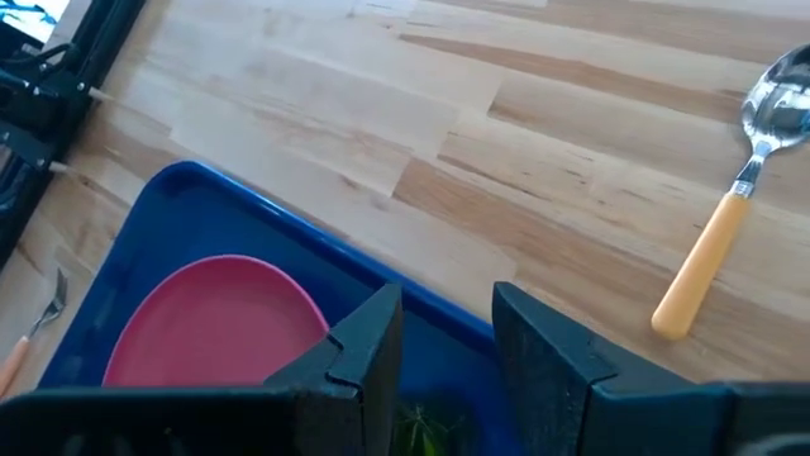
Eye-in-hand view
For the fingertips to meet the spoon seen at (x=777, y=100), what sideways, vertical and forward/back shift is required? No need to be exact. Say it as you would aloud.
Answer:
right twenty-one centimetres, up four centimetres, forward sixteen centimetres
